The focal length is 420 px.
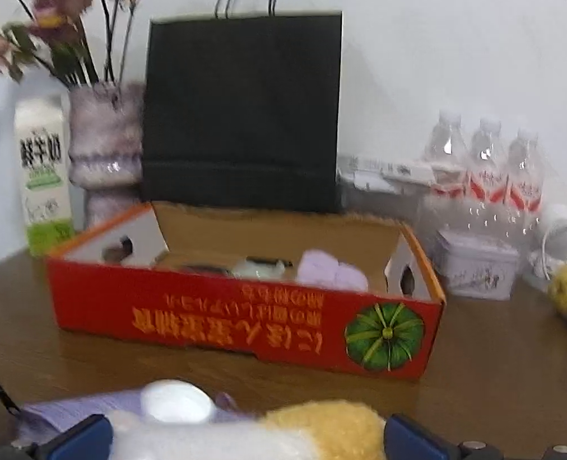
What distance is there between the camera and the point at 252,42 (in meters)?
0.481

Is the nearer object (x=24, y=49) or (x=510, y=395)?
(x=510, y=395)

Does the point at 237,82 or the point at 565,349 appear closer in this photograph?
the point at 565,349

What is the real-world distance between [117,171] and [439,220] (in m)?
0.445

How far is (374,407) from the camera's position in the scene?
0.267 metres

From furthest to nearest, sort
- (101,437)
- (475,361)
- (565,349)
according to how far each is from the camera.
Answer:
(565,349) > (475,361) > (101,437)

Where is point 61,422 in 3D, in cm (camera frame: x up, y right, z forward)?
(-9.8, -11.9, 18.2)

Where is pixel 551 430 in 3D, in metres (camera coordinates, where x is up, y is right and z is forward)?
(-0.137, 0.209, 0.242)

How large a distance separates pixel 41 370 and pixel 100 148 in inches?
13.29

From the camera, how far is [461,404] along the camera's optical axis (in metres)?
0.272

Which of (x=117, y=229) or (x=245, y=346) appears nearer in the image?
(x=245, y=346)

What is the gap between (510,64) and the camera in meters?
0.531

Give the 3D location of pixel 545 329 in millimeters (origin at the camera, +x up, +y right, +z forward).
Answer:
(-98, 308, 406)

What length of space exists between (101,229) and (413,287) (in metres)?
0.318

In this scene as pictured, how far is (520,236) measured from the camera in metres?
0.547

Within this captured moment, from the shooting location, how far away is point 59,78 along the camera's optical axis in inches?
20.14

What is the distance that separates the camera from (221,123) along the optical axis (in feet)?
1.674

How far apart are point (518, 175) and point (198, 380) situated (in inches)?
20.17

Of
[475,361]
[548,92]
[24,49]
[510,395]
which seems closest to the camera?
[510,395]

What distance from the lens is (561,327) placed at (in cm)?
41.8

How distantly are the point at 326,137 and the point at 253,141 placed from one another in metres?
0.090

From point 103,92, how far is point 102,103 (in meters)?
0.016

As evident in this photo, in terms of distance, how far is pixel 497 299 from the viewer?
0.481m
